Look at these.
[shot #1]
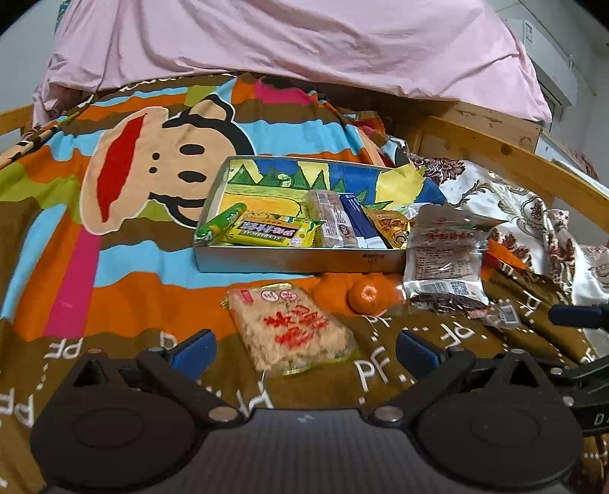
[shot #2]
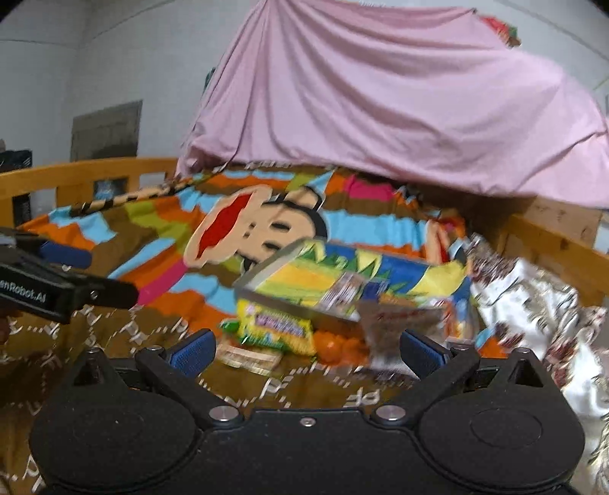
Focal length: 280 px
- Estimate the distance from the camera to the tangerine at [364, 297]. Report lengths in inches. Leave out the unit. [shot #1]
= 10.3
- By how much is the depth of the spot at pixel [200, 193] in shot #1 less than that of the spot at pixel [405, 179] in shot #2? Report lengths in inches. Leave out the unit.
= 13.4
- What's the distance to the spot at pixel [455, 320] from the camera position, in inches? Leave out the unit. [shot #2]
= 14.3
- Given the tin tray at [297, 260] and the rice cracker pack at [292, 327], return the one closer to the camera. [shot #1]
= rice cracker pack
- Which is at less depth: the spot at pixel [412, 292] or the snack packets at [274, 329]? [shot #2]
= snack packets at [274, 329]
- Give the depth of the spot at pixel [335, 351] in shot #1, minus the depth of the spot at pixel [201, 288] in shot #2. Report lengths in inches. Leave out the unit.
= -9.1
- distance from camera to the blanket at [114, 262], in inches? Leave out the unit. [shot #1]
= 9.5
